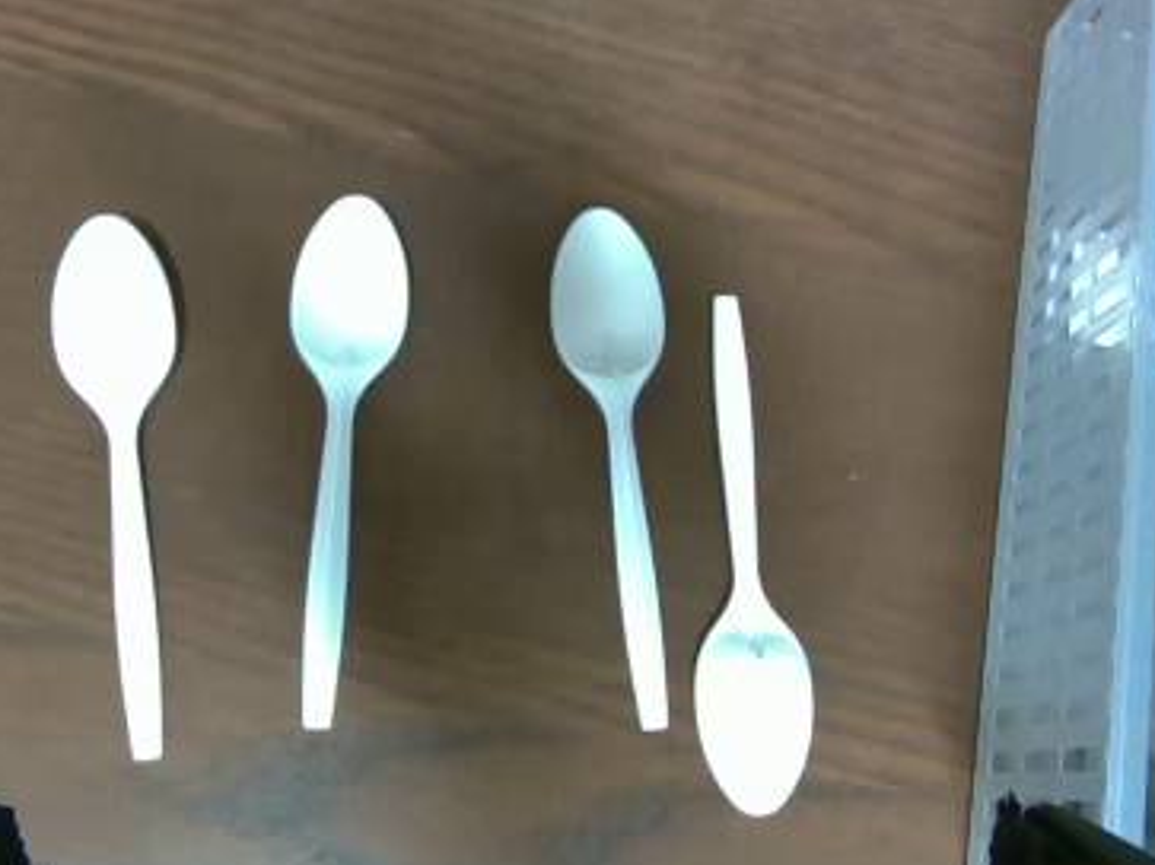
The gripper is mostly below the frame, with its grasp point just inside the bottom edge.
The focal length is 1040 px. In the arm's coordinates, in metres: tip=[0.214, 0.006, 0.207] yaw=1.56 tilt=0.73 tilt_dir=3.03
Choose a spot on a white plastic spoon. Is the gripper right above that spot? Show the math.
White plastic spoon: pixel (112, 290)
Where the gripper would land: (422, 802)
Error right in the image ≈ -0.103 m
Error up in the image ≈ 0.154 m
Image right, in the arm's axes = (cos(yaw), sin(yaw)) = (cos(1.56), sin(1.56)) = (0.011, 1.000)
Image up, in the arm's axes = (-sin(yaw), cos(yaw)) = (-1.000, 0.011)
Move = error right * image right + error up * image up = -0.103 * (0.011, 1.000) + 0.154 * (-1.000, 0.011) = (-0.155, -0.101) m
Target = tip + move = (0.214, 0.006) + (-0.155, -0.101) = (0.059, -0.095) m
Length of the move = sqrt((-0.155)^2 + (-0.101)^2) = 0.185 m
Lined up (within 0.02 m)? 0.185 >= 0.02, so no
